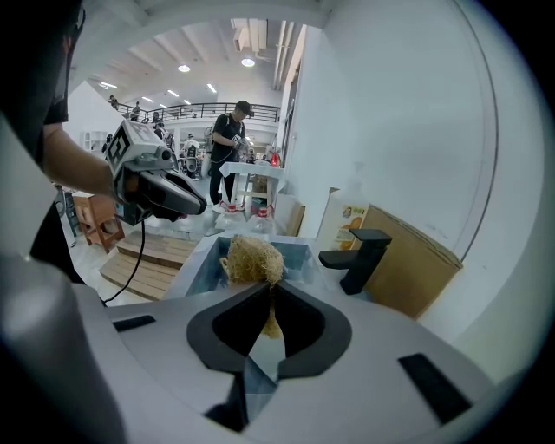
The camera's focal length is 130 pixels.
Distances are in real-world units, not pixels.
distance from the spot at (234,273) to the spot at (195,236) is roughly 158cm
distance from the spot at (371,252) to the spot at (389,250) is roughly 9cm
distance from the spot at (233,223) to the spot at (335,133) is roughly 94cm
